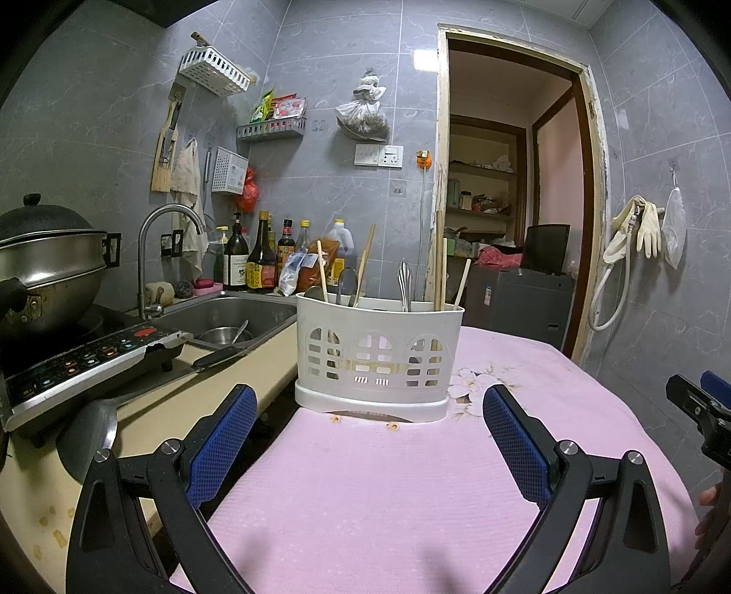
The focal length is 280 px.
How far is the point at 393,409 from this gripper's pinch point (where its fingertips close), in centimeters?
18.3

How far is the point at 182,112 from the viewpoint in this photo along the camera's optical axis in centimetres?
55.0

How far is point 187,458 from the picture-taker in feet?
0.199

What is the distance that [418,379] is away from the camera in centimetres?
29.2

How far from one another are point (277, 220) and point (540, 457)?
1.096 metres

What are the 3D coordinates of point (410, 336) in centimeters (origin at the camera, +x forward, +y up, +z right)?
(28.0, -2.8, 4.4)

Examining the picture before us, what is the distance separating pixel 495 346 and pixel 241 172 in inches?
38.00

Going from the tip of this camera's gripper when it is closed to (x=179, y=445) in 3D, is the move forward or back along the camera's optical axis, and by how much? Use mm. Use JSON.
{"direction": "back", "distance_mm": 66}

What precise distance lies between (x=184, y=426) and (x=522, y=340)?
26.69 inches

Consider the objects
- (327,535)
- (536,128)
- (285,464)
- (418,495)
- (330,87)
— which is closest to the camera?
(327,535)

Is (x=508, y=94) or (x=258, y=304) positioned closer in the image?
(x=258, y=304)

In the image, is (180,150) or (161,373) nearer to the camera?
(161,373)

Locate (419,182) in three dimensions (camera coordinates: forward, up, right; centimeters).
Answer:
(91.0, 44.2, 18.4)

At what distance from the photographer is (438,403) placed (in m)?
0.304

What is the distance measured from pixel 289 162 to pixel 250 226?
301mm

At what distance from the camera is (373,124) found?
0.809 metres

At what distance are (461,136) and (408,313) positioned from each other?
2.369 metres

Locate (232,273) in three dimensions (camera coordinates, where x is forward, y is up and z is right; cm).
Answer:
(84.3, 11.4, -44.2)

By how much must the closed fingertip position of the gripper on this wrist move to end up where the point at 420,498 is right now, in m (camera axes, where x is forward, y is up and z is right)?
(0.055, -0.118, 0.043)

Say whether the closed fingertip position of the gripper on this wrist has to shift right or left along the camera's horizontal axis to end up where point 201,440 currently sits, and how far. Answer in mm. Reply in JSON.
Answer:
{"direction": "left", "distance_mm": 51}

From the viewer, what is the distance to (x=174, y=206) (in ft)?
1.568

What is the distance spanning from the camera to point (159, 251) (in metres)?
0.635

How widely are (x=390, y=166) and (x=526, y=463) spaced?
39.47 inches

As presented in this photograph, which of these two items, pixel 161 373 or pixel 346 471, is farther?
pixel 161 373

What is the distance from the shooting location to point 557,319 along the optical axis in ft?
4.191

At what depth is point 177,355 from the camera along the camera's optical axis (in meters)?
0.320

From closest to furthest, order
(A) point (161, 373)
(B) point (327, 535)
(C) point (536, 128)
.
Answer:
(B) point (327, 535), (A) point (161, 373), (C) point (536, 128)
